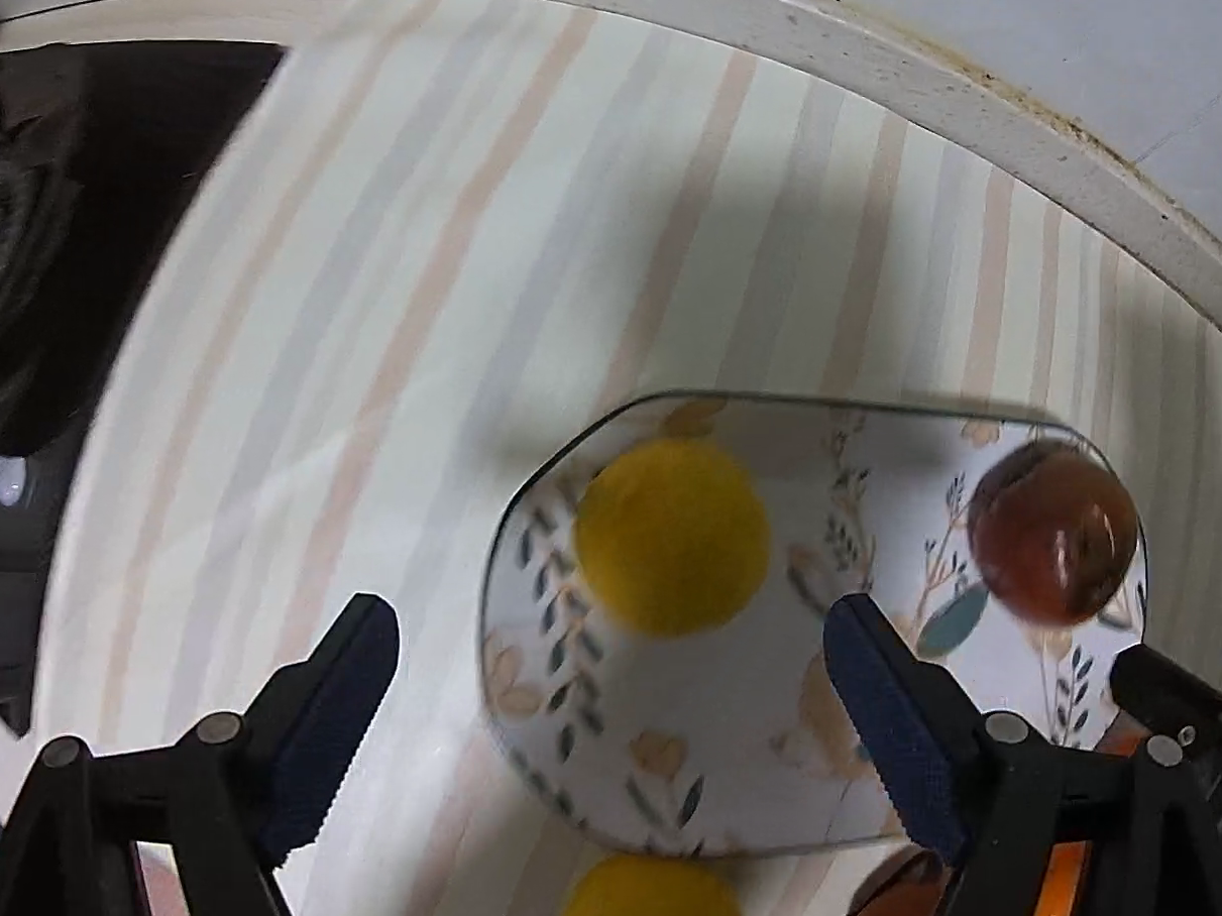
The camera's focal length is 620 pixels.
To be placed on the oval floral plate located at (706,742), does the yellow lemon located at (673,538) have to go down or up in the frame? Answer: Down
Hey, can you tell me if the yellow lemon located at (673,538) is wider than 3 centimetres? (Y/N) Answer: Y
